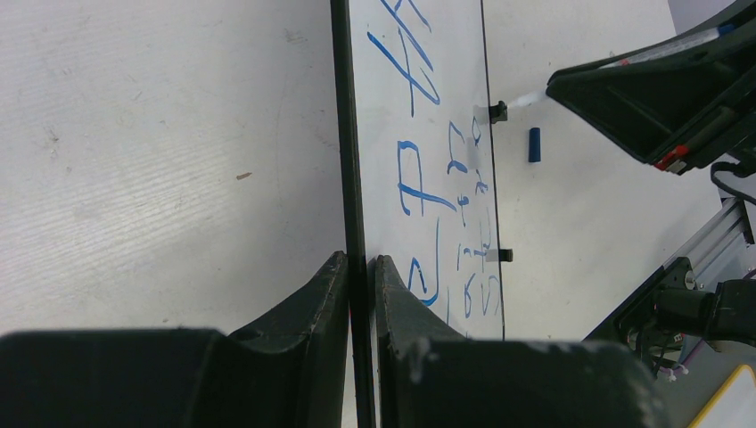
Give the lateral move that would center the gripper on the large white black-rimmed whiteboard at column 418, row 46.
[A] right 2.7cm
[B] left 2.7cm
A

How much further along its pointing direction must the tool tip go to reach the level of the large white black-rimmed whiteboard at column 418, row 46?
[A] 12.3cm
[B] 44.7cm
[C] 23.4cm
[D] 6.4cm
A

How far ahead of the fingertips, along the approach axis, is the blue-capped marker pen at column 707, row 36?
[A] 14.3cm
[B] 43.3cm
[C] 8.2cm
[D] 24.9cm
A

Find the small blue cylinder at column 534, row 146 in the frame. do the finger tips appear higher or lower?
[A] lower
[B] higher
A

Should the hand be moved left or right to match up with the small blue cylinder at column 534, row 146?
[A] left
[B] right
B

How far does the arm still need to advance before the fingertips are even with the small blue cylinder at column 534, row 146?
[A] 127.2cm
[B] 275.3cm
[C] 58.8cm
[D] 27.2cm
D

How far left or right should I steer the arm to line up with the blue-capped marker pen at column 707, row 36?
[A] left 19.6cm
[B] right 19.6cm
B

